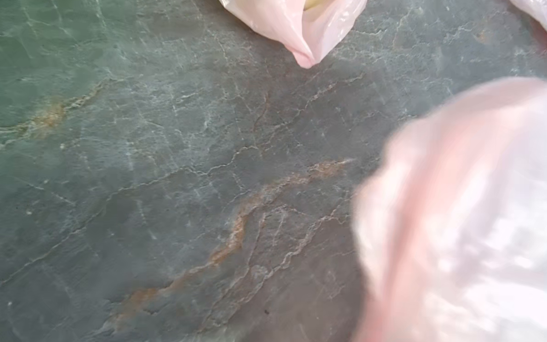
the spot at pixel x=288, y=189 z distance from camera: 20.2cm
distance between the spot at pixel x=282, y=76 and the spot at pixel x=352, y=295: 14.8cm
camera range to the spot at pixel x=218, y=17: 21.7cm
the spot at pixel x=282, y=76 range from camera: 22.4cm
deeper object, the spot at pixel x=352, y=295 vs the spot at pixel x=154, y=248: The spot at pixel x=352, y=295
